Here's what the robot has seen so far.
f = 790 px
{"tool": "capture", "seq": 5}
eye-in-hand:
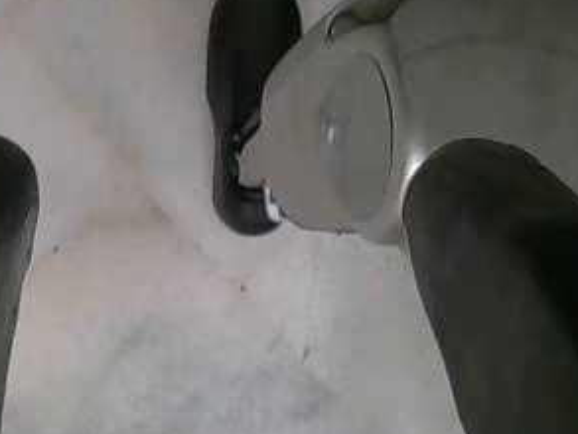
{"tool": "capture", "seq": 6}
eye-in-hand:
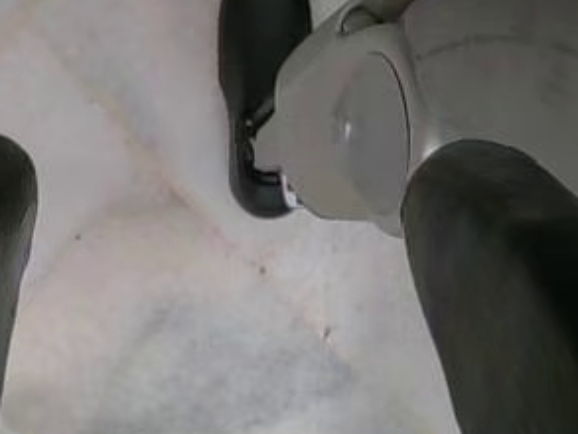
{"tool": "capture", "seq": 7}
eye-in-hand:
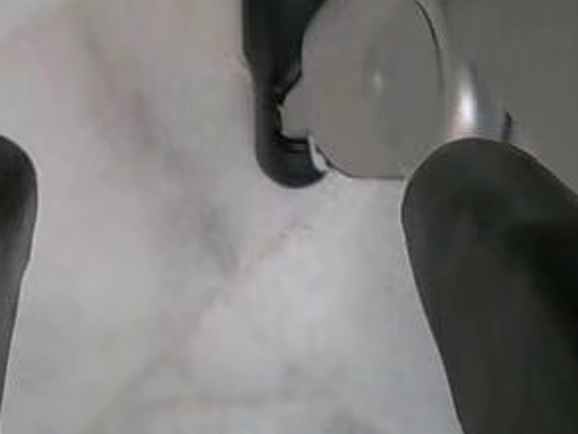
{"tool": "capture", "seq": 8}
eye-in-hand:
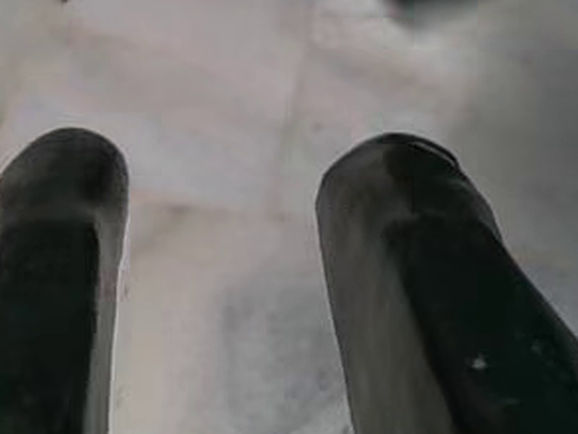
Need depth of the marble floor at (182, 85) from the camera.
roughly 736 millimetres

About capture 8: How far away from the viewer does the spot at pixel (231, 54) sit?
roughly 739 millimetres

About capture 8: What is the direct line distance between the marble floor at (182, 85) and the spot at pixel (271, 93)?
roughly 84 millimetres

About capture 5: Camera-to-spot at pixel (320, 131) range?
roughly 300 millimetres

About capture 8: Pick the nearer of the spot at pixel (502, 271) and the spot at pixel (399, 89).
the spot at pixel (502, 271)

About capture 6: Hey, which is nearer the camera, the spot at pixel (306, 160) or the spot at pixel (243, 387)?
the spot at pixel (306, 160)

